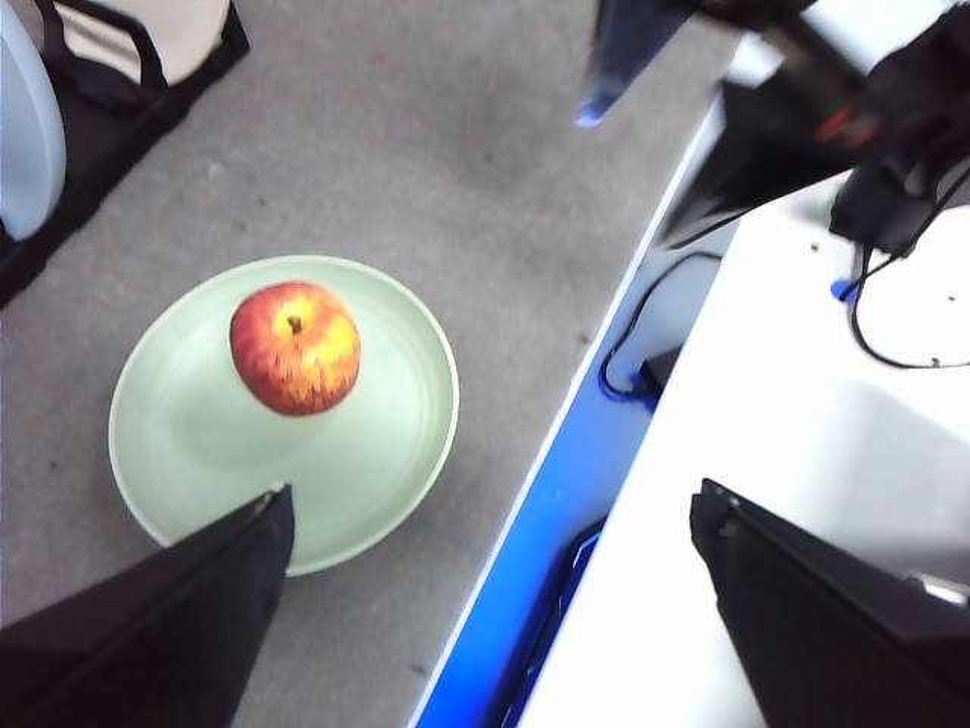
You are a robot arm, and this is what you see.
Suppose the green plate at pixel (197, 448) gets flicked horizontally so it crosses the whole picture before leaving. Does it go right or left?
right
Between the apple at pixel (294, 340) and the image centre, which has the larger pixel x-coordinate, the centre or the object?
the centre
